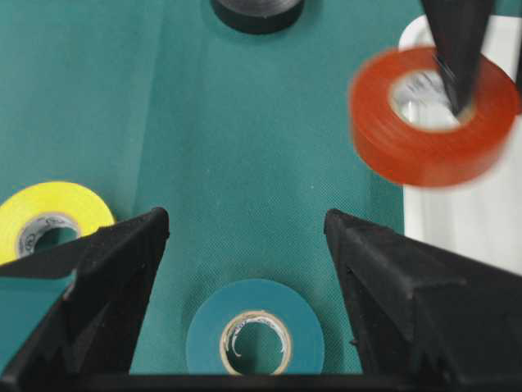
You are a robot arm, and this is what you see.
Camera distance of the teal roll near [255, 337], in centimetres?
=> about 28.9 centimetres
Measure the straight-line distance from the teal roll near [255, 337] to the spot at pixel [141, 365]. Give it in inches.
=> about 2.5 inches
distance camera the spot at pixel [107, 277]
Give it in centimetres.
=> about 10.5 centimetres
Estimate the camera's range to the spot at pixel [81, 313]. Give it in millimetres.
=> about 92 millimetres
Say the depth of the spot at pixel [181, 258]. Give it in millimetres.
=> about 309 millimetres
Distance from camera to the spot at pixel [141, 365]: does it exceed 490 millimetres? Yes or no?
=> no
